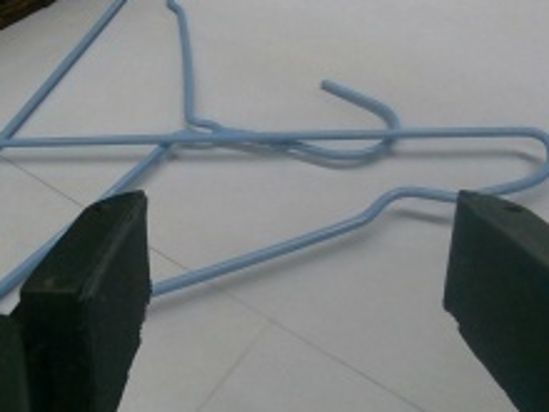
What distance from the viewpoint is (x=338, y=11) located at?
0.34 m

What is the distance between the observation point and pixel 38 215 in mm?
237

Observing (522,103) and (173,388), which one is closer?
(173,388)

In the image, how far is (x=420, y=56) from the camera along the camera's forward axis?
296mm

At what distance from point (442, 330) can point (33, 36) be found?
0.31 meters

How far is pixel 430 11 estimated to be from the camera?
32.8 cm

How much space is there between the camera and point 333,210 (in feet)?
0.74

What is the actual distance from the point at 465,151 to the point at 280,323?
0.12m

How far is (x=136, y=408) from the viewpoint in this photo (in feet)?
0.57

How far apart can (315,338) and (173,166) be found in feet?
0.36

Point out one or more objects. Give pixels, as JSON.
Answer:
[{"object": "crossed hangers", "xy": [323, 136]}]

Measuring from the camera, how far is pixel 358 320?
19.0 cm

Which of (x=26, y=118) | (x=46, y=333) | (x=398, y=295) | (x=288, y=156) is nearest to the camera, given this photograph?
(x=46, y=333)

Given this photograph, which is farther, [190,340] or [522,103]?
[522,103]

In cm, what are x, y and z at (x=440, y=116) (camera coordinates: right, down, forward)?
(7.9, -4.3, 26.2)

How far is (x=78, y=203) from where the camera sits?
0.789ft

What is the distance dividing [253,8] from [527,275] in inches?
12.02

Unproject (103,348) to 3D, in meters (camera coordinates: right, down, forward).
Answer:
(-0.023, 0.019, 0.071)
